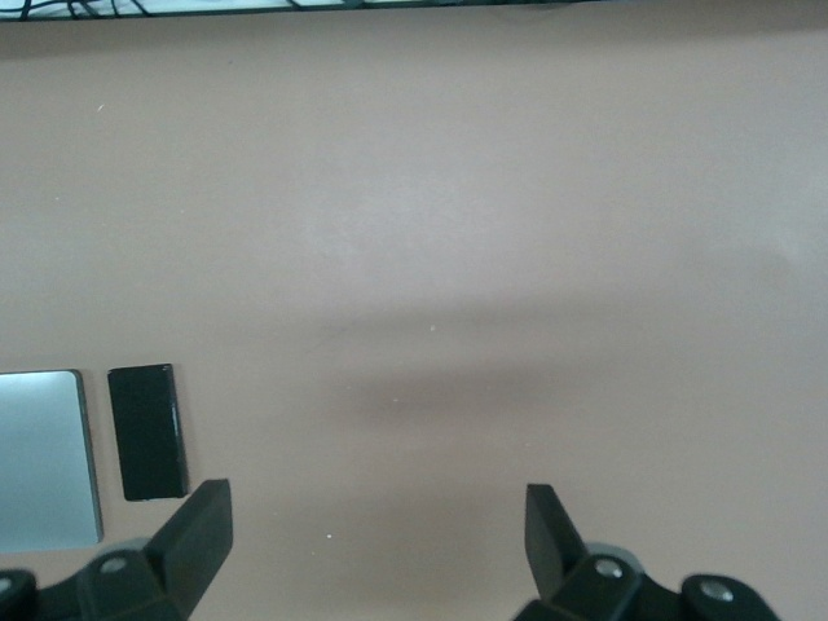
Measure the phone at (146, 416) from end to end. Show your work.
Real size ~ 15.7 cm
Edges: (139, 366), (158, 498)
Size in pixels = sqrt((158 - 139)**2 + (498 - 366)**2) = 133 px
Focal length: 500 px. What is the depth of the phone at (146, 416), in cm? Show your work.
Distance from the camera = focal length * real size / size in pixels = 500 * 15.7 / 133 = 59.0 cm
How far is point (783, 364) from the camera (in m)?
0.57
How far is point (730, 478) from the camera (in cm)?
58.0
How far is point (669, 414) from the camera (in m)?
0.57
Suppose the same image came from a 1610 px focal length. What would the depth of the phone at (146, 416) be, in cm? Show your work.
Distance from the camera = focal length * real size / size in pixels = 1610 * 15.7 / 133 = 190.1 cm
